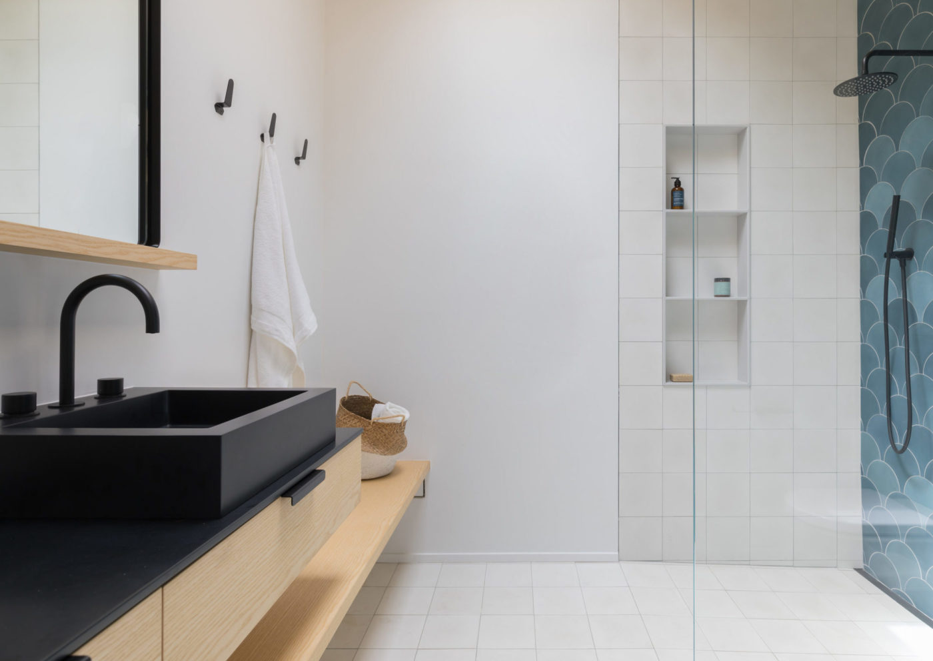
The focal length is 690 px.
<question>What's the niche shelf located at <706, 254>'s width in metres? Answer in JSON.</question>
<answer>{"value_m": 0.32}</answer>
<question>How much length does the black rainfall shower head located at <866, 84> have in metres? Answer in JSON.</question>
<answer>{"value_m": 0.22}</answer>
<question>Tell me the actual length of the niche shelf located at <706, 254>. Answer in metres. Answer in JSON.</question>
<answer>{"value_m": 0.98}</answer>
